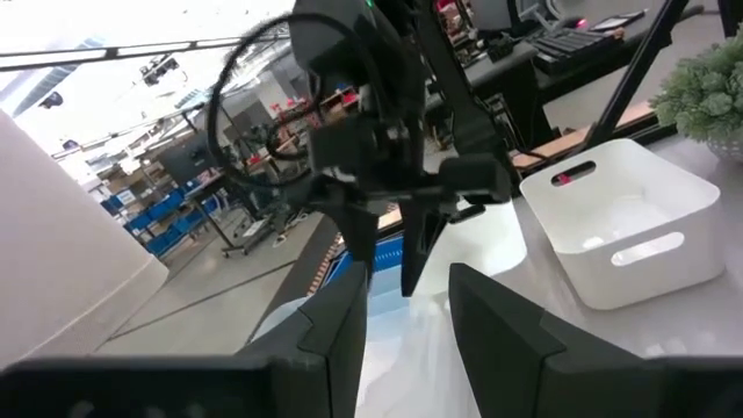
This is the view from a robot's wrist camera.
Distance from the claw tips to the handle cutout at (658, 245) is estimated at 32 centimetres.
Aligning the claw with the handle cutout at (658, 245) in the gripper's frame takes 24 centimetres to the right and 8 centimetres down.
